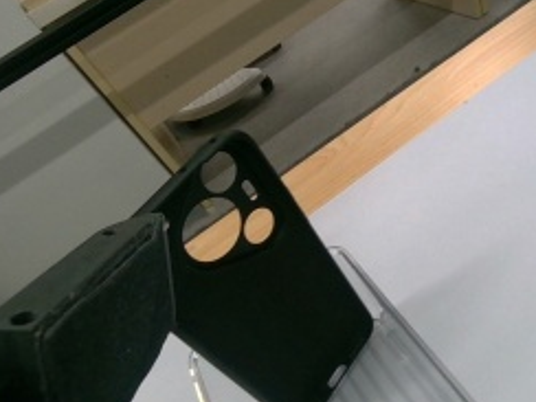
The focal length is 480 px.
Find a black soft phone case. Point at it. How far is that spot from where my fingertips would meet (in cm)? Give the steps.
Where the fingertips would meet: at (378, 235), depth ≈ 11.4 cm
Black soft phone case: at (273, 319), depth ≈ 23.6 cm
Ahead = object depth - fingertip depth = 23.6 - 11.4 = 12.2 cm
Right of the fingertips ≈ -4.1 cm
Down from the fingertips ≈ 5.0 cm
Distance = sqrt(ahead^2 + right^2 + down^2) = sqrt(12.2^2 + (-4.1)^2 + 5.0^2) = 13.8 cm
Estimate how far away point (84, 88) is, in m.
1.183
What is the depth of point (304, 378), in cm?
26.2
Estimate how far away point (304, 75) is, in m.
1.904
